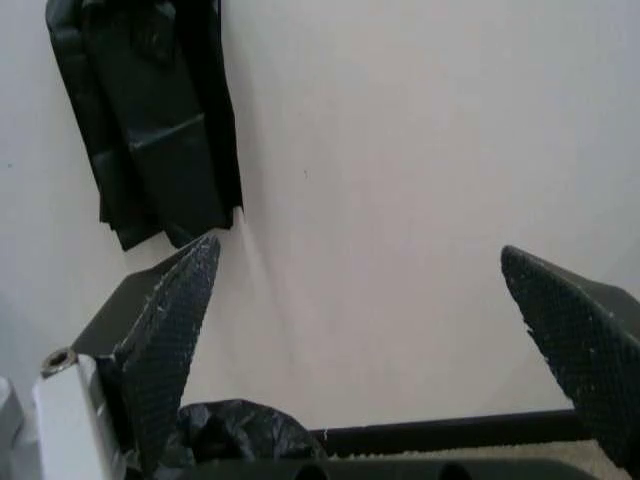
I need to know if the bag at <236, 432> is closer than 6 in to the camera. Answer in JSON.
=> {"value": false}
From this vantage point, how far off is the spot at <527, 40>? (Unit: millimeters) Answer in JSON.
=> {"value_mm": 464}
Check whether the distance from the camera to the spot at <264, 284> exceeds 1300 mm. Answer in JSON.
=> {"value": false}
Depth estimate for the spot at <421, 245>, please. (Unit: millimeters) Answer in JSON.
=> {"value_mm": 550}
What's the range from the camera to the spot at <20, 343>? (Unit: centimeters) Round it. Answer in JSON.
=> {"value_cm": 62}
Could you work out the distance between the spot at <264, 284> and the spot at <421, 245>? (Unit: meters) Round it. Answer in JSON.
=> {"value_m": 0.28}
